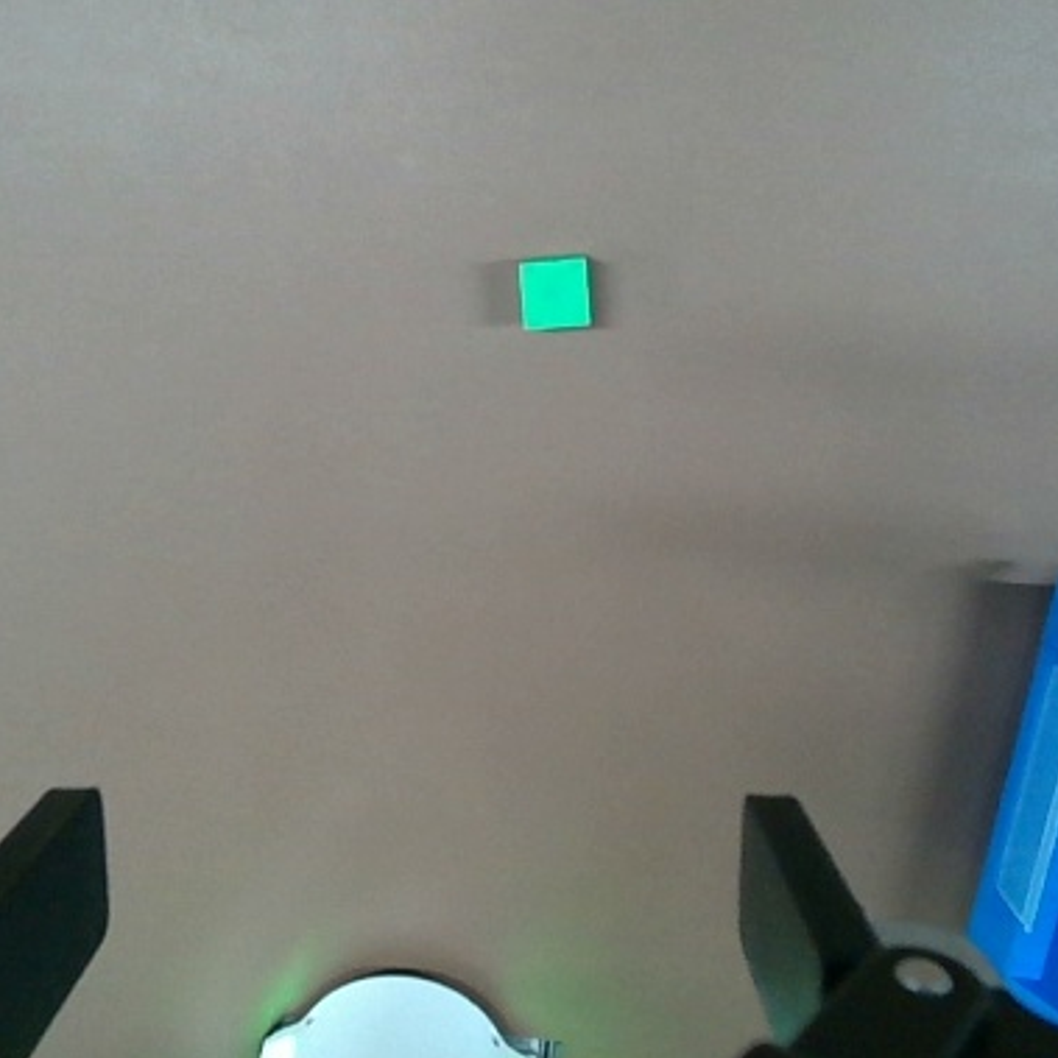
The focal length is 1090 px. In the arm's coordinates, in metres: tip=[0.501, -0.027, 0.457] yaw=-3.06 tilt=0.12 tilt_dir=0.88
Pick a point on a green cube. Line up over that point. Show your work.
Green cube: pixel (556, 283)
Spot straight below the gripper: (540, 432)
Offset right in the image: about 0.011 m
Offset up in the image: about 0.081 m
Image right, in the arm's axes = (cos(yaw), sin(yaw)) = (cos(-3.06), sin(-3.06)) = (-0.997, -0.082)
Image up, in the arm's axes = (-sin(yaw), cos(yaw)) = (0.082, -0.997)
Move = offset right * image right + offset up * image up = 0.011 * (-0.997, -0.082) + 0.081 * (0.082, -0.997) = (-0.004, -0.082) m
New position = tip + move = (0.501, -0.027) + (-0.004, -0.082) = (0.497, -0.109) m
Distance to move = sqrt((-0.004)^2 + (-0.082)^2) = 0.082 m
Lined up already (within 0.02 m)? 0.082 >= 0.02, so no
